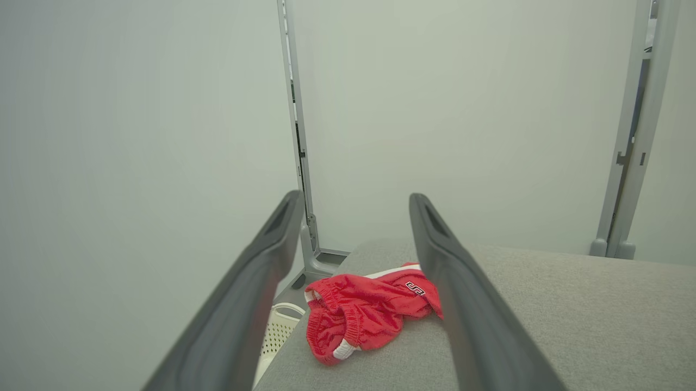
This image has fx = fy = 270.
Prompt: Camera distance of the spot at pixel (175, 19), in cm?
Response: ~49.3 cm

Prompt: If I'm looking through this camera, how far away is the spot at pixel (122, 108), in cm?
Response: ~42.7 cm

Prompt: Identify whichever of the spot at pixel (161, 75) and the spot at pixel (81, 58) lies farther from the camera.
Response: the spot at pixel (161, 75)

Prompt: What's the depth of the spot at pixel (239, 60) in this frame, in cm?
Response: ~65.7 cm

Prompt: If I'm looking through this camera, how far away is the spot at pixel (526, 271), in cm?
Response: ~44.1 cm

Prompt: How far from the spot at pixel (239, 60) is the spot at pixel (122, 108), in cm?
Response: ~31.5 cm

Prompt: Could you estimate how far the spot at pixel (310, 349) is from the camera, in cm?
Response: ~34.4 cm

